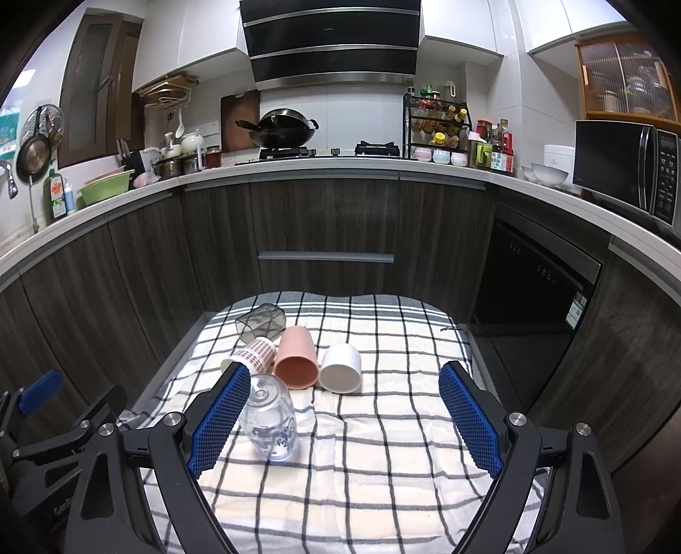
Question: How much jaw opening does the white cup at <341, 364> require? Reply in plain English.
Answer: The white cup at <341, 364> is roughly 6.3 cm across.

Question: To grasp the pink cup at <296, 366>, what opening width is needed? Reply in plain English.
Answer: From the image, the width of the pink cup at <296, 366> is estimated at 6.5 cm.

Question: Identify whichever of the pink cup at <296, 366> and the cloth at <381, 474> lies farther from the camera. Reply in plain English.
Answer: Comparing how far the pink cup at <296, 366> and the cloth at <381, 474> are from the camera, the farther is the pink cup.

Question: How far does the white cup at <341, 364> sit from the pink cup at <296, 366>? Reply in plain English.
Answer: From the pink cup at <296, 366> to the white cup at <341, 364> it is 8.9 cm.

